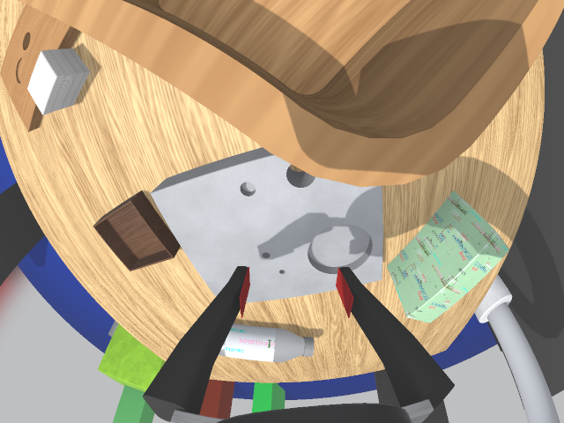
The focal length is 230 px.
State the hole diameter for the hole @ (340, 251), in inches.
2.1
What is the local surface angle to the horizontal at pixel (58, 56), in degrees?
90
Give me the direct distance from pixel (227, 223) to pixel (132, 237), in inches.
5.4
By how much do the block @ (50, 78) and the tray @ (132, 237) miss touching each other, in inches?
4.6
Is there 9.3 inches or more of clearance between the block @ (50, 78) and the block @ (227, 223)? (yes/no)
No
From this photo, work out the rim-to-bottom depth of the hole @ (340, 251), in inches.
0.4
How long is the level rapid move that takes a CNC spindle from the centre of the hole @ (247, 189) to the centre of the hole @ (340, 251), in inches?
3.5
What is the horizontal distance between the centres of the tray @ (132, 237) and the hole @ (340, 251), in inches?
8.1
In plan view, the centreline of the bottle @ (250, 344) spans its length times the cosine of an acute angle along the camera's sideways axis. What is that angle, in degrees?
5
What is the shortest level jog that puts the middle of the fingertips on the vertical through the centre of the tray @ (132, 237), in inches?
6.6
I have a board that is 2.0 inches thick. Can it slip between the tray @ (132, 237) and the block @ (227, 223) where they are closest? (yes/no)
No
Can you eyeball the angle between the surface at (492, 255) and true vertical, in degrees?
90
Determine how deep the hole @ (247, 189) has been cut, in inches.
0.3
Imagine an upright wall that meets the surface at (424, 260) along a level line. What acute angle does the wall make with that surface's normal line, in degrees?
90
